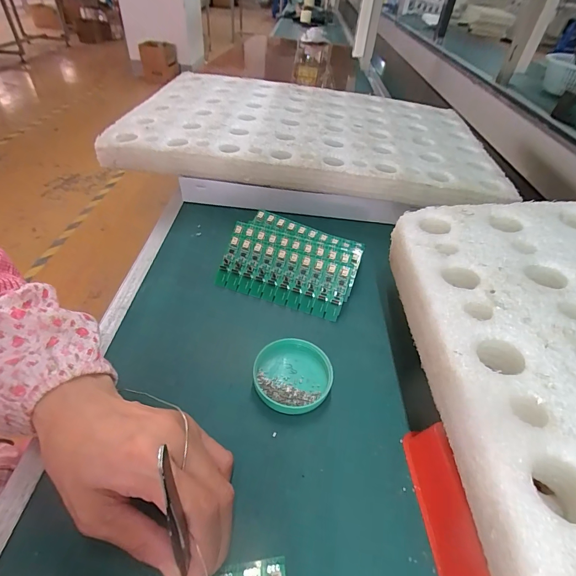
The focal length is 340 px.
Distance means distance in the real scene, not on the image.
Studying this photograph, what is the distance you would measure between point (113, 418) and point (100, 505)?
43 mm

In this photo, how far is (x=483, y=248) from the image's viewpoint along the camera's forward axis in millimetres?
271

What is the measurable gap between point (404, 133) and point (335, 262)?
0.992 ft

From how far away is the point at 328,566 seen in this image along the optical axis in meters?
0.21

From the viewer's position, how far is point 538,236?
277 millimetres

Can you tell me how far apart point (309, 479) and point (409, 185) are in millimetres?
345

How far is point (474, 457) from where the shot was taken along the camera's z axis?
6.84 inches

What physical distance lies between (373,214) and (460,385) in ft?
1.04

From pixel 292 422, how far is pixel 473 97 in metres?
0.90

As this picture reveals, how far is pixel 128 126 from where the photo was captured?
48.8cm

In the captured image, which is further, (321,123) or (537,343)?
(321,123)

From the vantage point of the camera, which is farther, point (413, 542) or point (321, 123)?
point (321, 123)

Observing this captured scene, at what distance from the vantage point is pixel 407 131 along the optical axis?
21.51 inches

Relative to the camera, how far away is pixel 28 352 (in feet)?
0.76

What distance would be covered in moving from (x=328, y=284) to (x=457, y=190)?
21.3 cm

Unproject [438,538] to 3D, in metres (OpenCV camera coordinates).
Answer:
(0.095, 0.158, 0.217)

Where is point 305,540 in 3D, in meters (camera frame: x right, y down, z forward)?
(0.011, 0.159, 0.215)

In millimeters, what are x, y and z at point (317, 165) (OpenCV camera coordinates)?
(37, -154, 432)

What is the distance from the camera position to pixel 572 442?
0.533ft

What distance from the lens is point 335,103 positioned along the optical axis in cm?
61.8

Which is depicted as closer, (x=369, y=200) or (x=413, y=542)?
(x=413, y=542)

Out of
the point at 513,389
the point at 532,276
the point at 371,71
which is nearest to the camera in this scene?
the point at 513,389

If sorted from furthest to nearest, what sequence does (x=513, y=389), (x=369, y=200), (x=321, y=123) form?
(x=321, y=123) → (x=369, y=200) → (x=513, y=389)
